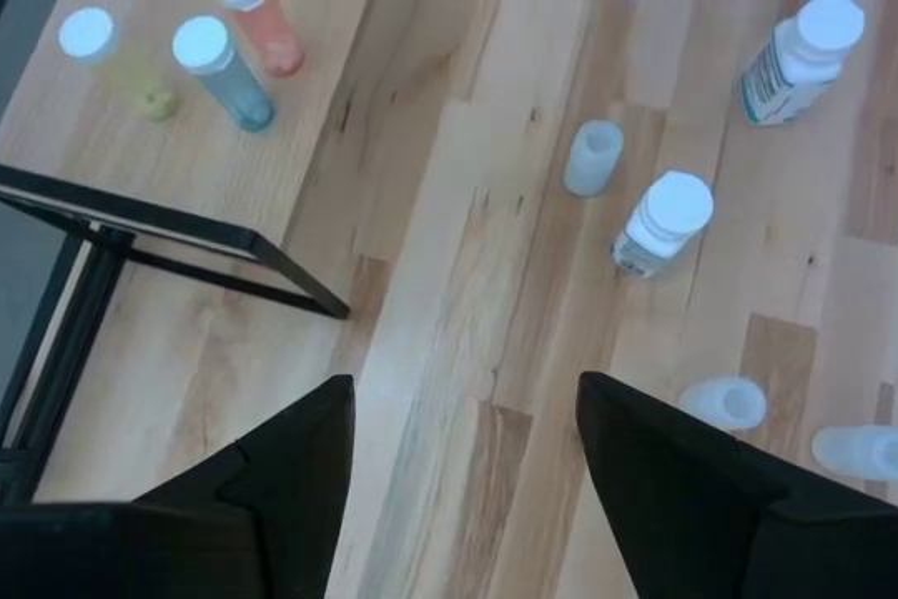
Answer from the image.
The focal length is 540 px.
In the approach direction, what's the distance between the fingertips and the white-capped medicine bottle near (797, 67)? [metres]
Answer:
~0.295m
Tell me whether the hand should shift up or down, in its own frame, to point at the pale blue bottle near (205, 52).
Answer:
Up
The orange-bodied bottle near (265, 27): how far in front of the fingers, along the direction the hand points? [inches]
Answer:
~8.3in
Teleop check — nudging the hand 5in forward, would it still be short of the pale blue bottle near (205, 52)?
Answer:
Yes
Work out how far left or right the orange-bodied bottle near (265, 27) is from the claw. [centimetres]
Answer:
8.8cm left
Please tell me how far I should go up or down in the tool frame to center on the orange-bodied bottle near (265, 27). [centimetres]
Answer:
9.6cm up
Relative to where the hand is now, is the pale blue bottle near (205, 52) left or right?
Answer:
Left
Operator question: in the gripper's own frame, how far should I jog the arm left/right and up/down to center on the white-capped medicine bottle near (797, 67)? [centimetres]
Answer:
24.5cm right; 8.3cm up
